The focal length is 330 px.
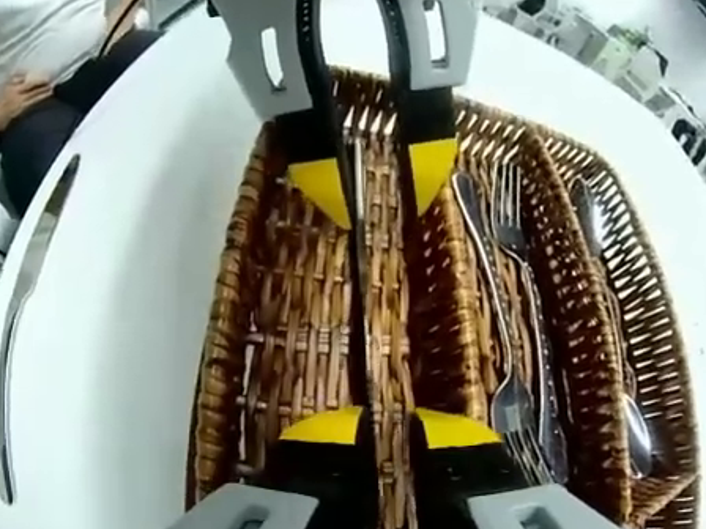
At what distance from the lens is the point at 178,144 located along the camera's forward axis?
0.20 meters

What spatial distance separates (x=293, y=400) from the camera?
0.13 metres

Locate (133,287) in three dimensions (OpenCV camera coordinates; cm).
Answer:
(-11.6, 1.1, 14.8)

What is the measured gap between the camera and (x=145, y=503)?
0.10 metres

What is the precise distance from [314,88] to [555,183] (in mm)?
162

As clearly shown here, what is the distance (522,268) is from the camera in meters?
0.19

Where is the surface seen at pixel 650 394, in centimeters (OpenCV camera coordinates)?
(19.3, 8.5, 14.1)

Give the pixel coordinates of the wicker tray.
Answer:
(274, 310)

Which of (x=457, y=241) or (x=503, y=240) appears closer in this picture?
(x=457, y=241)

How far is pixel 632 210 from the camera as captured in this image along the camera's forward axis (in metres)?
0.18

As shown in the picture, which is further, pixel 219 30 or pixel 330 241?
pixel 219 30

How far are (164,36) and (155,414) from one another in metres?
0.40

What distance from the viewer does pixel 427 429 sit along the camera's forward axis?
9.3 centimetres

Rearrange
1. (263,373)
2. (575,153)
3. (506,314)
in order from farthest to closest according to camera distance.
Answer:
(575,153) → (506,314) → (263,373)

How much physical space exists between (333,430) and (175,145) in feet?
0.68

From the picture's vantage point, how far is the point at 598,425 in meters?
0.12

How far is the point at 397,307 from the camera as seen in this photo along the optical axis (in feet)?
0.52

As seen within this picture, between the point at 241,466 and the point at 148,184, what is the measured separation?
0.559ft

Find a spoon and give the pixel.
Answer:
[639,438]

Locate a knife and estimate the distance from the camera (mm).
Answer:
[363, 273], 164 mm

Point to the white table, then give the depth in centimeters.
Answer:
(130, 263), 15.3 centimeters
